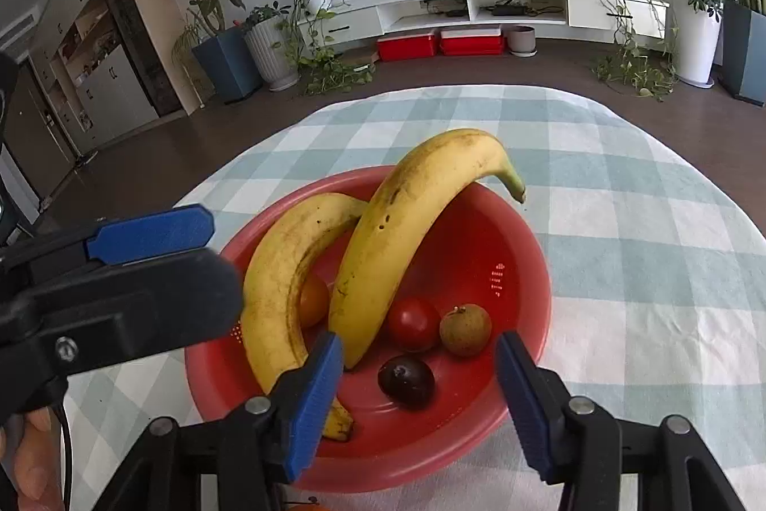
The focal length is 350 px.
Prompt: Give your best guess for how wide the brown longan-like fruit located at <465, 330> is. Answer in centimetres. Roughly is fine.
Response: ~3 centimetres.

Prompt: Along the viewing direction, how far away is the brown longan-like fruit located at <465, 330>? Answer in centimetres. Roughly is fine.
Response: ~17 centimetres.

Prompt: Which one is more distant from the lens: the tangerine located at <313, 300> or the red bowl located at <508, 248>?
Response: The tangerine.

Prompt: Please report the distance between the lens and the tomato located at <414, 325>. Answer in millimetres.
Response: ~176 millimetres.

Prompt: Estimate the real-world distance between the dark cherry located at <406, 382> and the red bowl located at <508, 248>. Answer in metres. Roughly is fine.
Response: ~0.08 metres.

